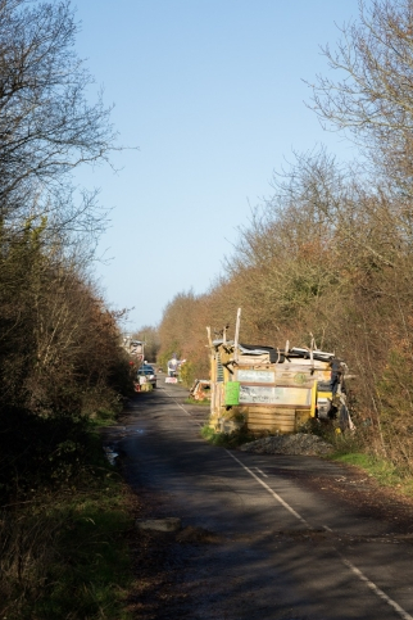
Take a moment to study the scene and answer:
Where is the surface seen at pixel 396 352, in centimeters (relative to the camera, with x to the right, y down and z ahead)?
(433, 96, 2075)

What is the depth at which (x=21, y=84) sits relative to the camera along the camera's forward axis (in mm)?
14075

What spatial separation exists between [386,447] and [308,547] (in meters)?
11.1

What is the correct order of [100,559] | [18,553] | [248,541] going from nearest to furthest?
[18,553] → [100,559] → [248,541]

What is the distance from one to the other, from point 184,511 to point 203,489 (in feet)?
10.0

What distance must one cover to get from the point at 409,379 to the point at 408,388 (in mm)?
205

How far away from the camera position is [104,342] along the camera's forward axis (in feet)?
159

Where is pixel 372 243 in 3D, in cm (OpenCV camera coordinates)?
(372, -150, 2040)

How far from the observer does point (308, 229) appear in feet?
144

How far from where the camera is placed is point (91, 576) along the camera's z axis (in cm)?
940

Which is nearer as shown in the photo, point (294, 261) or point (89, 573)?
point (89, 573)

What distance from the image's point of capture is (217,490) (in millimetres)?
18171

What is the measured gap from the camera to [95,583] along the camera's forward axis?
30.1 ft

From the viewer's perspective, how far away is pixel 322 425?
29.9m

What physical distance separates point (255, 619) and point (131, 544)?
4135 millimetres

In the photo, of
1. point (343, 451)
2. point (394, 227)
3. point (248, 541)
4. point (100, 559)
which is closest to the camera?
point (100, 559)

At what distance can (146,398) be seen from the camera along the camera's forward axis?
68886 mm

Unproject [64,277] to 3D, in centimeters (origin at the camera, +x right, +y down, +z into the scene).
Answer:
(-510, -115, 3281)

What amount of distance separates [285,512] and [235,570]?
468 centimetres

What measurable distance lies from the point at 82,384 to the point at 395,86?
102 feet

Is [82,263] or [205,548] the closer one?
[205,548]

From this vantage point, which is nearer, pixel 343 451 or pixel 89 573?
pixel 89 573

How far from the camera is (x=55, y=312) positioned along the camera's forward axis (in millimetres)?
32011
